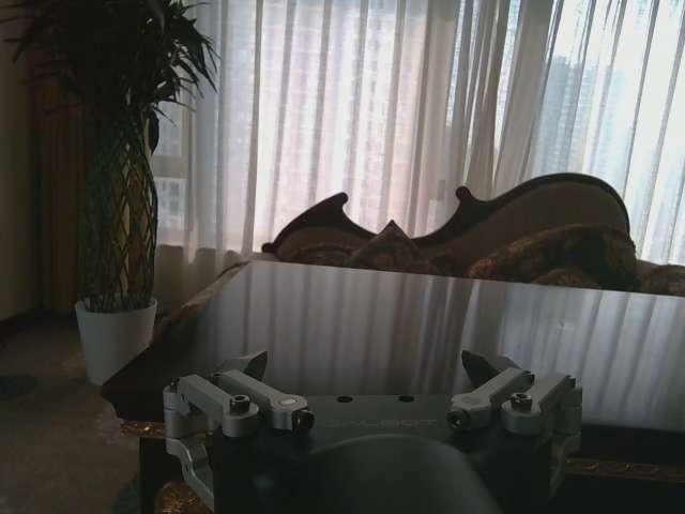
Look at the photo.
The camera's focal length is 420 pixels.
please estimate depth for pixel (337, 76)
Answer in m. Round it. 2.4 m.
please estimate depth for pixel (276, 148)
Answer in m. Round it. 2.4 m.
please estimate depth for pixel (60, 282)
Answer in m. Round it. 2.3 m.
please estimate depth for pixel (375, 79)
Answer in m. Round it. 2.4 m.
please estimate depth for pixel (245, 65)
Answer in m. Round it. 2.3 m.
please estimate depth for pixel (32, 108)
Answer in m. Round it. 2.2 m.
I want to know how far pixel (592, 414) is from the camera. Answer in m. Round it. 0.3 m.
